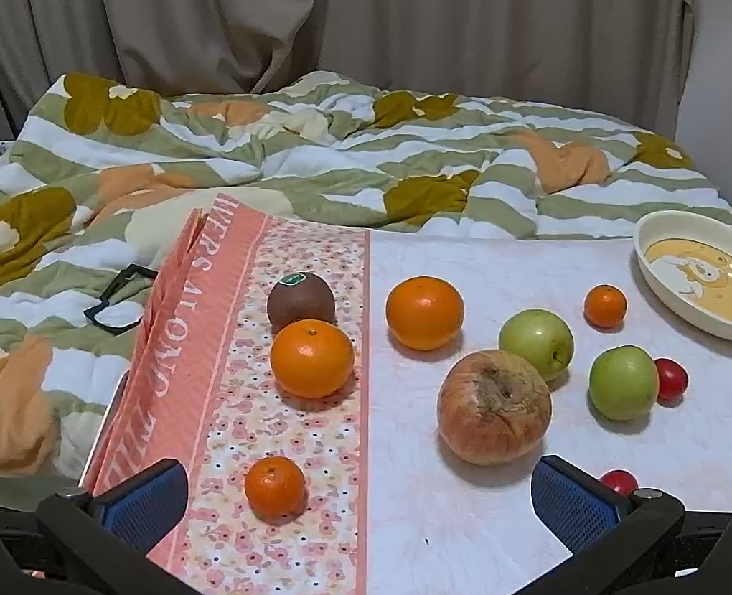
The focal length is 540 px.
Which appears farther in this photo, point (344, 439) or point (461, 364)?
point (344, 439)

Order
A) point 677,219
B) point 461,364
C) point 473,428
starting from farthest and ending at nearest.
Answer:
1. point 677,219
2. point 461,364
3. point 473,428

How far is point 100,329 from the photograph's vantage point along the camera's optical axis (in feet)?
2.333

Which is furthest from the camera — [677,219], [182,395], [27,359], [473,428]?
[27,359]

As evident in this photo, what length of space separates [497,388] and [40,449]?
1.982ft

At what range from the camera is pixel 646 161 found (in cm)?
112.4

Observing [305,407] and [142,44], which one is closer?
[305,407]

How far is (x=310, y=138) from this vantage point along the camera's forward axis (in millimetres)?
1169

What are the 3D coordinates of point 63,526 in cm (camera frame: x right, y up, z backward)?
(-5.4, -4.0, -7.8)

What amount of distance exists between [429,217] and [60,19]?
1279 mm

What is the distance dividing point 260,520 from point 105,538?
244 millimetres

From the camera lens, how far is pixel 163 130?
1.043 meters

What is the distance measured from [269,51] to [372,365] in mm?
1240

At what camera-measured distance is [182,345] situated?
41.8cm

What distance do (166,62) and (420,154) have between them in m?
0.813

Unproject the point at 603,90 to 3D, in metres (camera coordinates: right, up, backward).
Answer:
(0.758, 0.680, -1.517)

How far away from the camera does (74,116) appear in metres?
1.029

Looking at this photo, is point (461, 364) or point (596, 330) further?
point (596, 330)

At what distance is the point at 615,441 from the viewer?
13.43 inches

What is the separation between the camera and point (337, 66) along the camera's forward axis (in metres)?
1.485

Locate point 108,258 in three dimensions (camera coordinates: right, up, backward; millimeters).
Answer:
(-421, 70, -809)

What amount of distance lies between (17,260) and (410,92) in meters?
1.084

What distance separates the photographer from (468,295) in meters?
0.466
